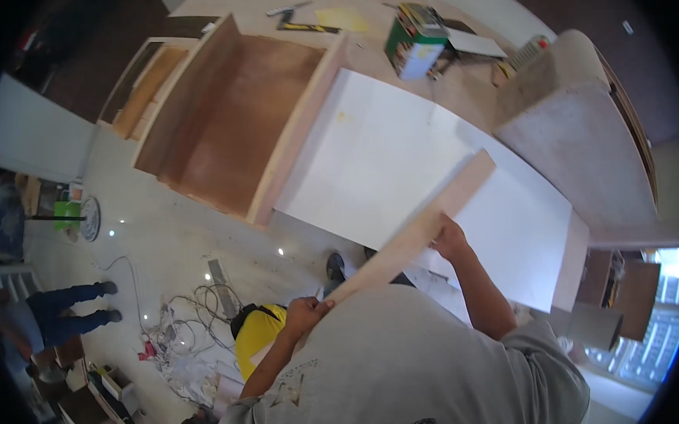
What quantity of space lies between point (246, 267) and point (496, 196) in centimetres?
130.9

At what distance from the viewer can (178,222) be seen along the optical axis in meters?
1.29

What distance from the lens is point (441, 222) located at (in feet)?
1.92

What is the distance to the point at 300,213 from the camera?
61.2 cm

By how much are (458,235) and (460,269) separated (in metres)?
0.09

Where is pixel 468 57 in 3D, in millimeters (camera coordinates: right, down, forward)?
(504, -606, 683)

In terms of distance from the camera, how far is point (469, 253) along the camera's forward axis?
494 millimetres

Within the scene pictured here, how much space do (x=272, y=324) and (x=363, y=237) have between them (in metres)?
0.63

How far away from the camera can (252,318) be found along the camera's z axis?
3.242 feet

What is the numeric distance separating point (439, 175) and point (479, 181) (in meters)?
0.13

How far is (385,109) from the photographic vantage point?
0.66 meters

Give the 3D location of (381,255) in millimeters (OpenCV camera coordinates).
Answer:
(110, 113, 606)

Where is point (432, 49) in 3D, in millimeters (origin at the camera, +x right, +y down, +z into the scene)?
(263, -461, 522)

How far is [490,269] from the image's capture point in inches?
25.07

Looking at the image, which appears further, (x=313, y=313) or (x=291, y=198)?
(x=291, y=198)

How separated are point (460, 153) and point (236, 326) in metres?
1.23

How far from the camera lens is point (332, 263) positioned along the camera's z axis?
1.34 m

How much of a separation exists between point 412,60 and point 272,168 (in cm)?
52.0

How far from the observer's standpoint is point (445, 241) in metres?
0.56
